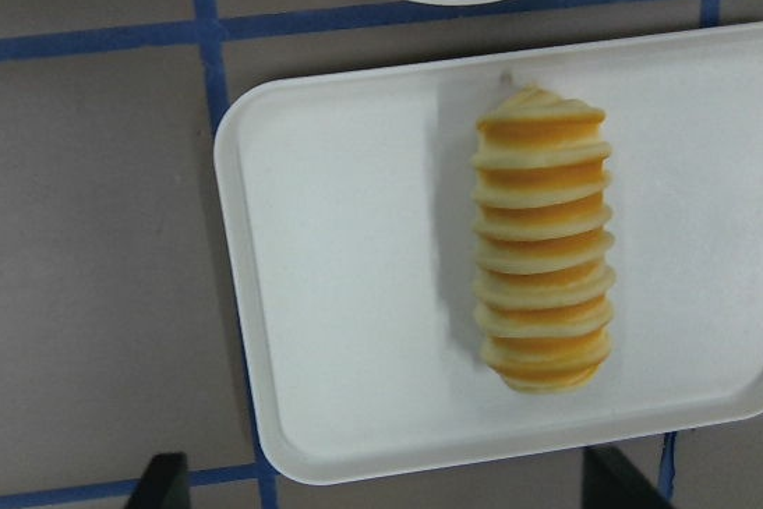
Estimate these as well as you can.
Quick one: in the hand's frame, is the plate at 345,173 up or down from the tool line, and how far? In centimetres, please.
up: 6.7

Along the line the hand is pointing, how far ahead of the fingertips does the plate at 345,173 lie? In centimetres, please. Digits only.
16.7

